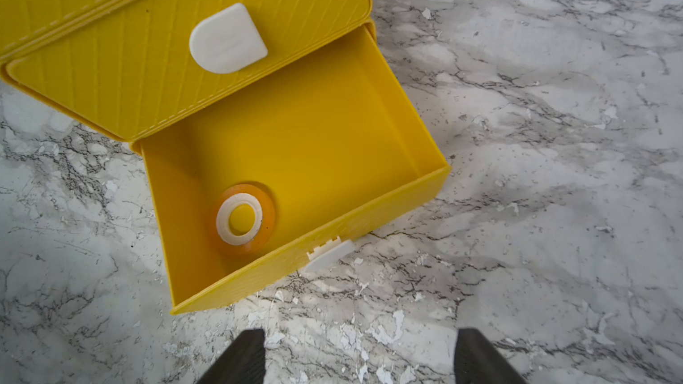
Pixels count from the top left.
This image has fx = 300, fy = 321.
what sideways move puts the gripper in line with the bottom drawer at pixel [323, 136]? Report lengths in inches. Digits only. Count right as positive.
-1.0
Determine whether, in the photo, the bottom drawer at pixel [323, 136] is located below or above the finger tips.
above
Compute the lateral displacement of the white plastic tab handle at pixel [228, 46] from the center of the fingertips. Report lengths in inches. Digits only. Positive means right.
-2.7
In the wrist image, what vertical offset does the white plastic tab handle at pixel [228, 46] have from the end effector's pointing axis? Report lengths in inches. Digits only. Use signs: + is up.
2.9
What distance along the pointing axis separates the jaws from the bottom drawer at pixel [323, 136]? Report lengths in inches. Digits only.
7.5
